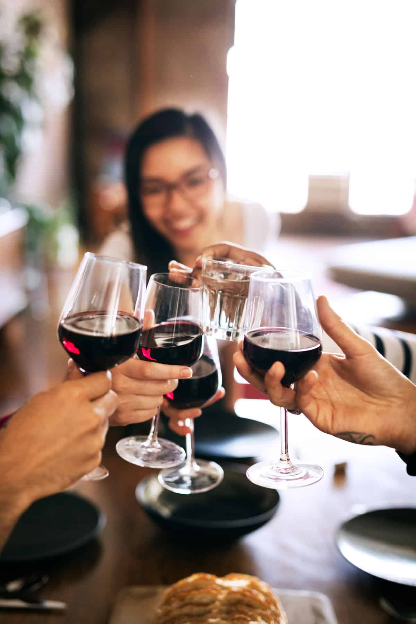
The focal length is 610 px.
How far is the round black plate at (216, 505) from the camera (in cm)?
103.3
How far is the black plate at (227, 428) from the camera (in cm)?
131.7
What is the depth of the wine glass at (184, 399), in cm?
92.6
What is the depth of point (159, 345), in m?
0.792
